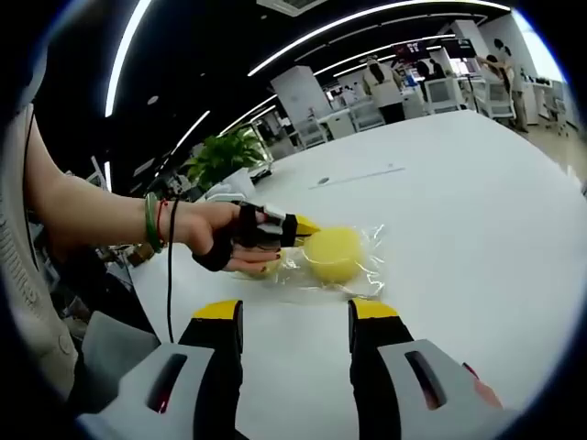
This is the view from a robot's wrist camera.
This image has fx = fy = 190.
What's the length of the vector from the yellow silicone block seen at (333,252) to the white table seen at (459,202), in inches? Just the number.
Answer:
9.2
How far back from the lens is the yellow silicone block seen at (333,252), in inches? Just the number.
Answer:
9.8
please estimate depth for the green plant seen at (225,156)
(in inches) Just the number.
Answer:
30.0
